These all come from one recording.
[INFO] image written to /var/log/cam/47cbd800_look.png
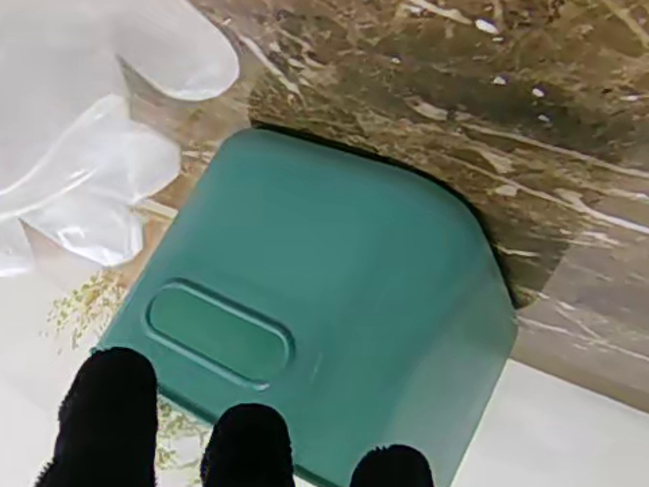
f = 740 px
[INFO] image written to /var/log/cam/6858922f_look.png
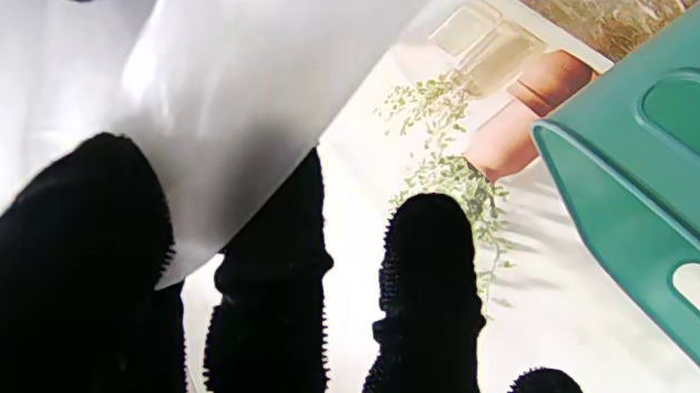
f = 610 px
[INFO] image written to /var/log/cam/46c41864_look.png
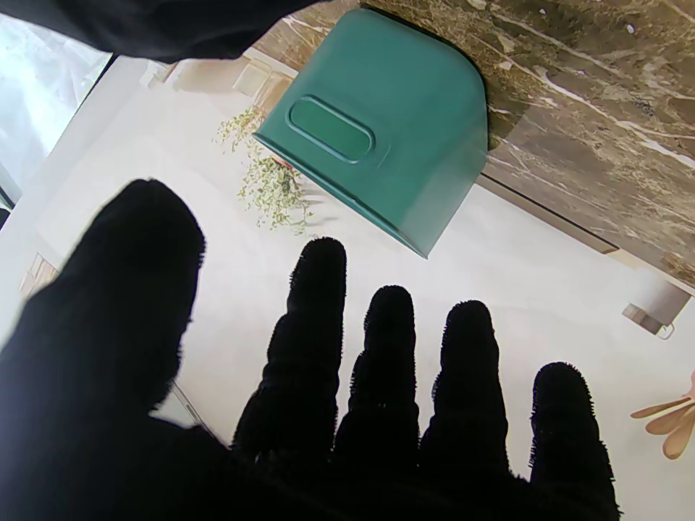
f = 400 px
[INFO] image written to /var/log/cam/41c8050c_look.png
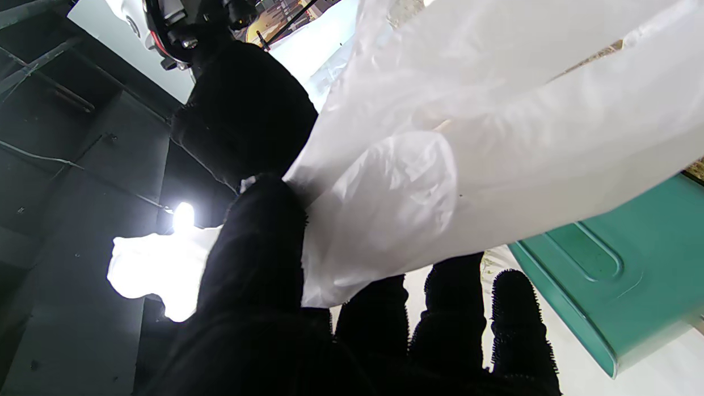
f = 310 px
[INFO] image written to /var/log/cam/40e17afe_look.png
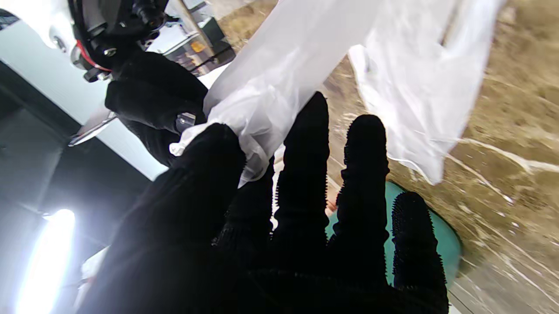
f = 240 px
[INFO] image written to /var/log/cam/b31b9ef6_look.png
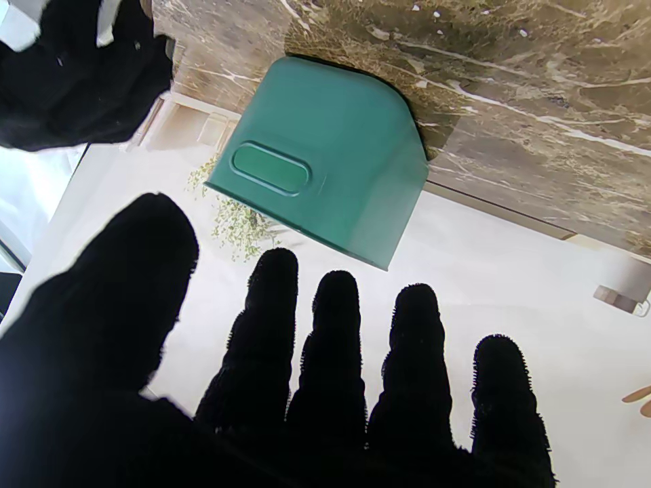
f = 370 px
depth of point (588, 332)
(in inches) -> 20.4
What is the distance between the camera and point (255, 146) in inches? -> 12.7
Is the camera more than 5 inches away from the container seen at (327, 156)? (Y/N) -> Y.
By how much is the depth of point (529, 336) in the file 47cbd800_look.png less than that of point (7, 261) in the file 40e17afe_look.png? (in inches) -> 61.6
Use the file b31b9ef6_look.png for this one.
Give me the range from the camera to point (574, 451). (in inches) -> 19.2
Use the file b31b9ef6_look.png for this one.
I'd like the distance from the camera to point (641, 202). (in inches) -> 12.5
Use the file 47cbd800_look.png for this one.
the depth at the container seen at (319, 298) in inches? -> 12.9
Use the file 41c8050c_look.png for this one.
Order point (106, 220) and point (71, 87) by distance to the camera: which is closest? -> point (106, 220)
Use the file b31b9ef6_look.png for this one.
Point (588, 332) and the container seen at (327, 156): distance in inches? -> 17.9
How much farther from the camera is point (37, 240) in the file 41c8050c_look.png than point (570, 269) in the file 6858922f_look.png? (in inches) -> 72.7
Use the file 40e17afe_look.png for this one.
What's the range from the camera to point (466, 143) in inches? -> 8.0
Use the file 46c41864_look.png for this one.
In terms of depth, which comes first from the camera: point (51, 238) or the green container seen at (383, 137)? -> green container seen at (383, 137)
